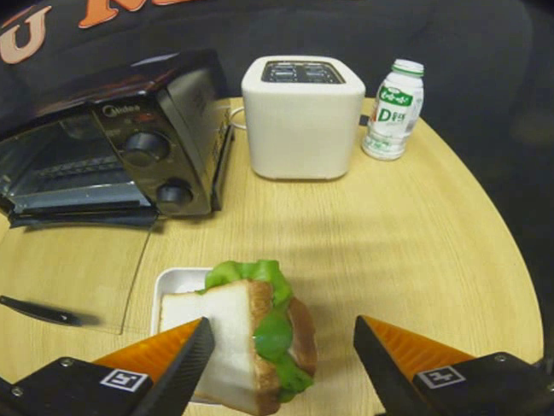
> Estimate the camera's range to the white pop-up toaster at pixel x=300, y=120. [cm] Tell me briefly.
Approximately 27.0 cm.
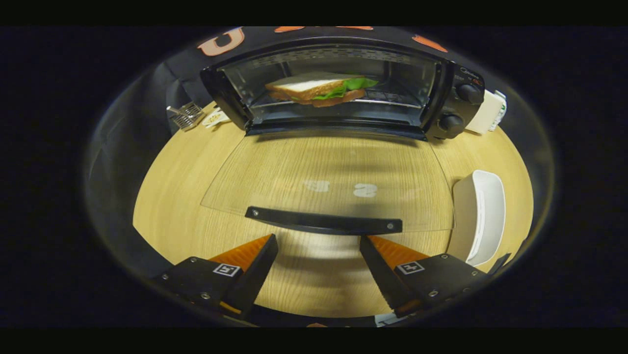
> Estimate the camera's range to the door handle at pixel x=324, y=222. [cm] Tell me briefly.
Approximately 16.1 cm.
